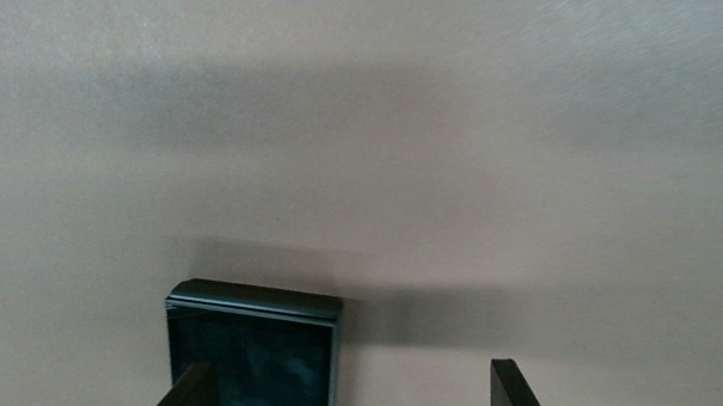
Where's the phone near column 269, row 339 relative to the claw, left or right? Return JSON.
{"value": "left"}
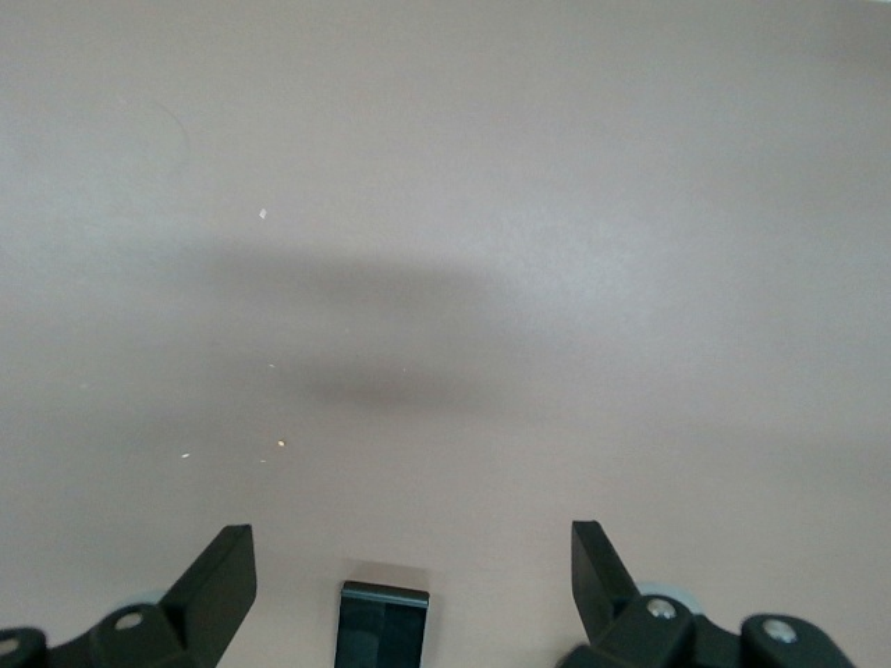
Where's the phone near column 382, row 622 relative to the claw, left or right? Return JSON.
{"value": "left"}
